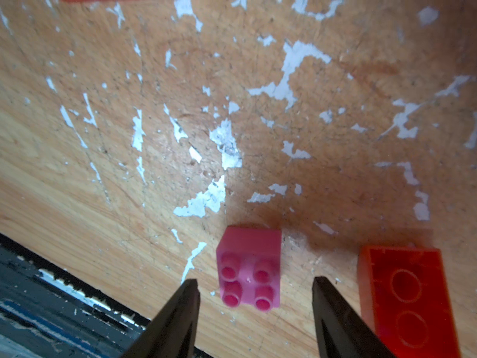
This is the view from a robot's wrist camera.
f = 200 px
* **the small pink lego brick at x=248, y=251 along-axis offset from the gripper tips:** 7 millimeters
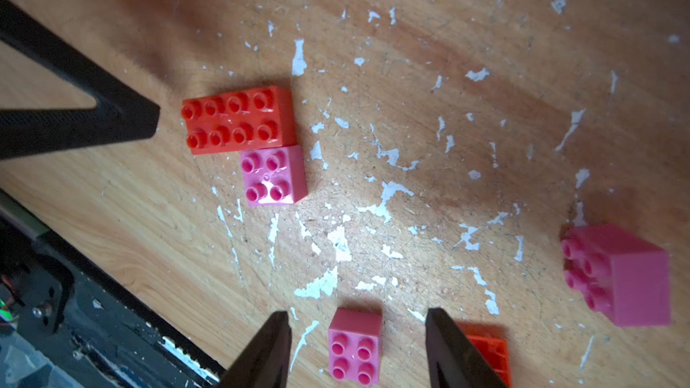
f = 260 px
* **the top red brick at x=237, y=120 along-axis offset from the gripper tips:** 86 millimeters
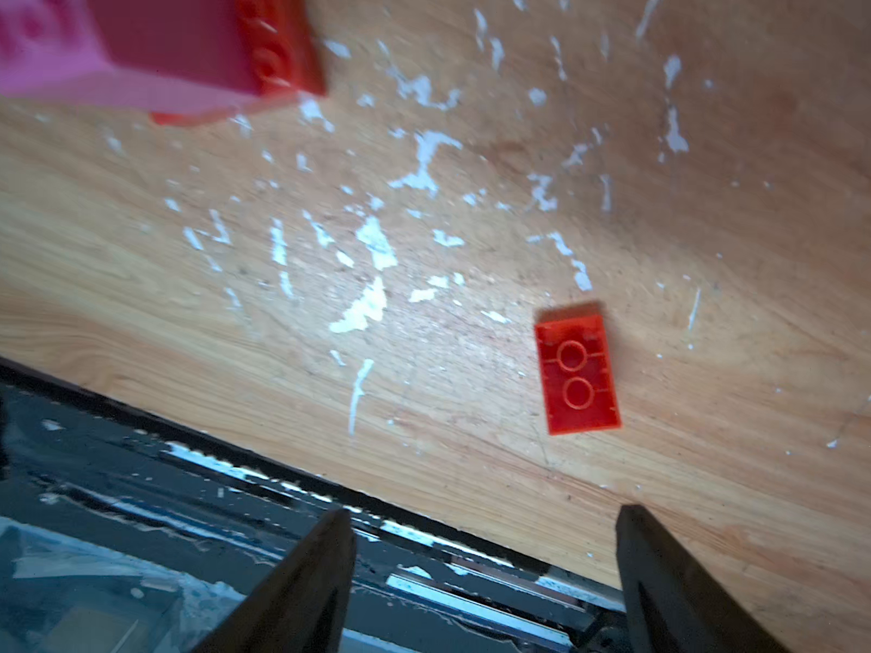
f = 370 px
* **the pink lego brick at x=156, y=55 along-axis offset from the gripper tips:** 51 millimeters
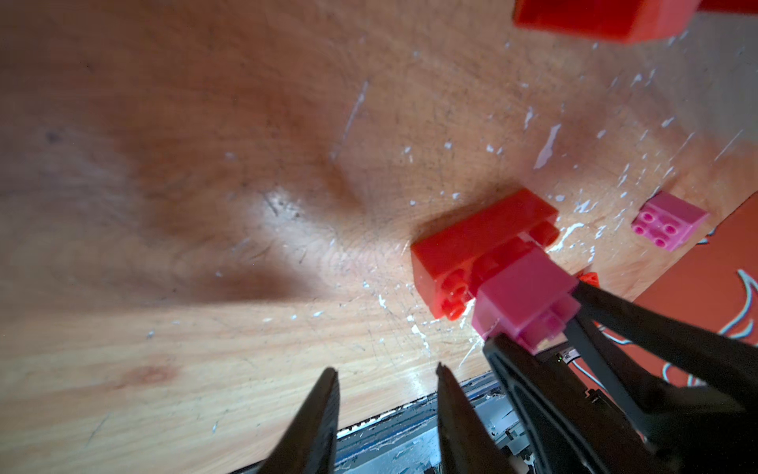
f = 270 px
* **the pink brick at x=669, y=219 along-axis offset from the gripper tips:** 124 millimeters
